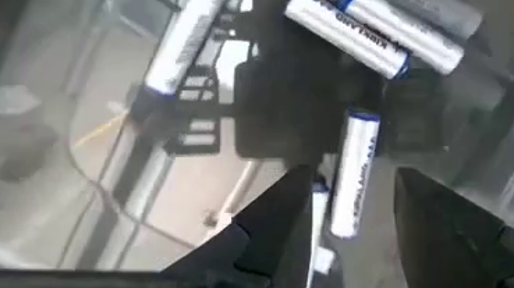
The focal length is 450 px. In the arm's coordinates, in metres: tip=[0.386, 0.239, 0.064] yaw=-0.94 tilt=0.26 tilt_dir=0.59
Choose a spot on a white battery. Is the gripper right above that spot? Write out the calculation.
White battery: at (311, 10)
Going straight down, the gripper lands at: (343, 158)
Error right in the picture ≈ -0.011 m
Error up in the picture ≈ 0.048 m
Picture right, in the arm's axes = (cos(yaw), sin(yaw)) = (cos(-0.94), sin(-0.94)) = (0.590, -0.808)
Picture up, in the arm's axes = (-sin(yaw), cos(yaw)) = (0.808, 0.590)
Move = error right × picture right + error up × picture up = -0.011 × (0.590, -0.808) + 0.048 × (0.808, 0.590) = (0.032, 0.037) m
Target = tip + move = (0.386, 0.239) + (0.032, 0.037) = (0.418, 0.276) m
Distance to move = √(0.032² + 0.037²) = 0.049 m
Lined up (within 0.02 m)? 0.049 ≥ 0.02, so no
